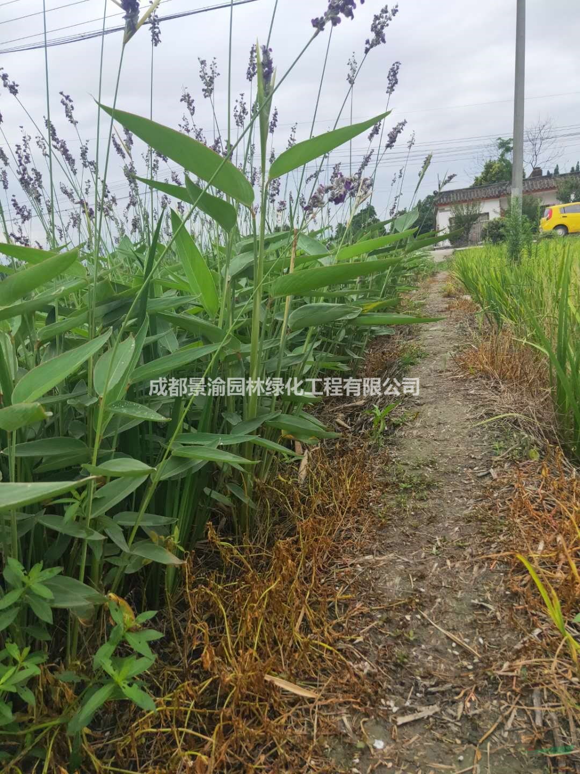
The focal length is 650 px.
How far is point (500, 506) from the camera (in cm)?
170.0
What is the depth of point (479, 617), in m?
1.450
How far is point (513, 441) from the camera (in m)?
1.918
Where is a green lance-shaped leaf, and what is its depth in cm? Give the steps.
Pixel: (189, 154)
Edge pixels: (102, 105), (252, 194)
Apparent size = √((252 − 102)² + (194 − 105)²) = 174 px
Actual size ≈ 35.0 cm
Depth = focal length × actual size / apparent size = 650 × 35.0 / 174 = 130.7 cm
